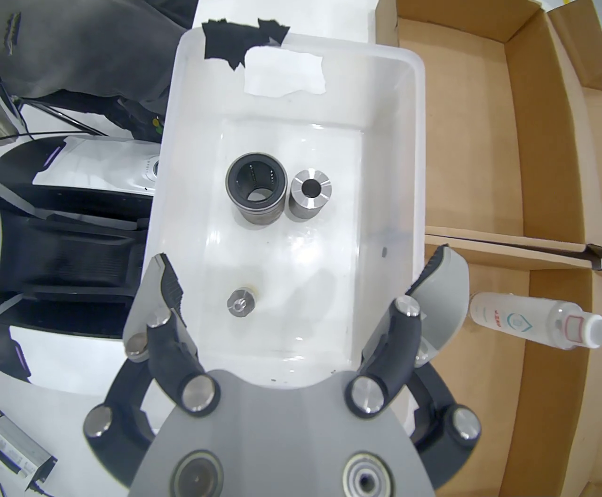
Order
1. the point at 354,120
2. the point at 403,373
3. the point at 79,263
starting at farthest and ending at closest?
the point at 79,263 > the point at 354,120 > the point at 403,373

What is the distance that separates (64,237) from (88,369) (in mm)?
298

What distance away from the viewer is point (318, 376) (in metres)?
0.24

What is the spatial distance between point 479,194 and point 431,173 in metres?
0.07

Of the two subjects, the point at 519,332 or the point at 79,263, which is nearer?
the point at 519,332

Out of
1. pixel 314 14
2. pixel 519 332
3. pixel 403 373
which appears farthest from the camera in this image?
pixel 314 14

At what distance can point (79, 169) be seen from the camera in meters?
0.47

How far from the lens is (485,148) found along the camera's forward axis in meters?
0.27

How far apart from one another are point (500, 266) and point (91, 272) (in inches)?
30.55

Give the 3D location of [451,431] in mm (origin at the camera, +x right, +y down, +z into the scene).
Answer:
(47, 58, 61)

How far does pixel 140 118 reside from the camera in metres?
0.60

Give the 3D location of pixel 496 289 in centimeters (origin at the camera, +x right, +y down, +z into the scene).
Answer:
(24.6, 6.1, 25.5)

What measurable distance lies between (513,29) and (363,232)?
0.37m

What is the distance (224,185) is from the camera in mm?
256

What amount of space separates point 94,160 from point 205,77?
17.55 inches

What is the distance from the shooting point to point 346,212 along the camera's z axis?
0.852 feet

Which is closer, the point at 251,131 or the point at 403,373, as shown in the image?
the point at 403,373

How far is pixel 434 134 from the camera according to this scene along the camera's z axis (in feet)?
0.89

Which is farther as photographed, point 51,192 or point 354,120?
point 51,192

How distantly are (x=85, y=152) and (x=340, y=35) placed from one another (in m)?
0.57

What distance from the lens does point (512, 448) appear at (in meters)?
0.23

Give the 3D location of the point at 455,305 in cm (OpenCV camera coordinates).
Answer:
(6.2, 2.6, 8.3)

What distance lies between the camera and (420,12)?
10.83 inches
